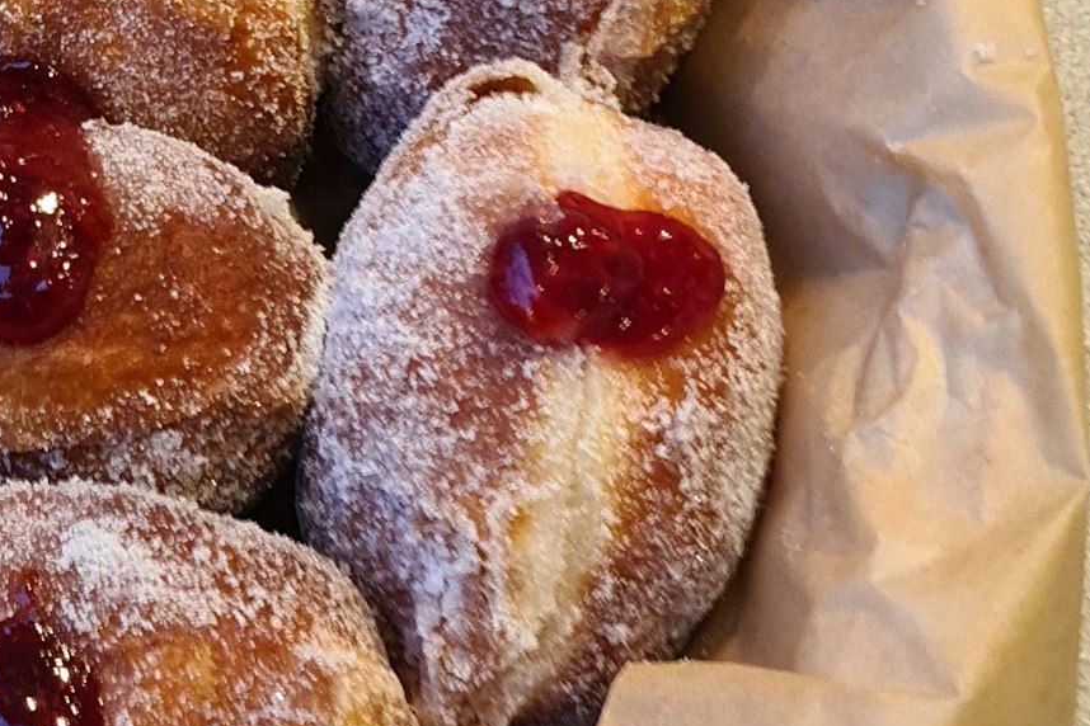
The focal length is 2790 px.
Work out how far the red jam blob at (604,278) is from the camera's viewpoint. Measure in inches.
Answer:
Depth: 15.5 in.
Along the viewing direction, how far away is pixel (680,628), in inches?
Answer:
It's roughly 16.0 in from the lens.
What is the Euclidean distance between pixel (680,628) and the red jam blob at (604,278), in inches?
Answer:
2.2 in or so.
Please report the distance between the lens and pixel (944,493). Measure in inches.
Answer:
It's roughly 15.0 in from the lens.
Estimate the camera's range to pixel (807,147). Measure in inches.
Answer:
The depth is 16.9 in.
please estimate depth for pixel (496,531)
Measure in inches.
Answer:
About 15.4 in from the camera.
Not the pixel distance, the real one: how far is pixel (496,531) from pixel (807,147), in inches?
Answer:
~3.3 in
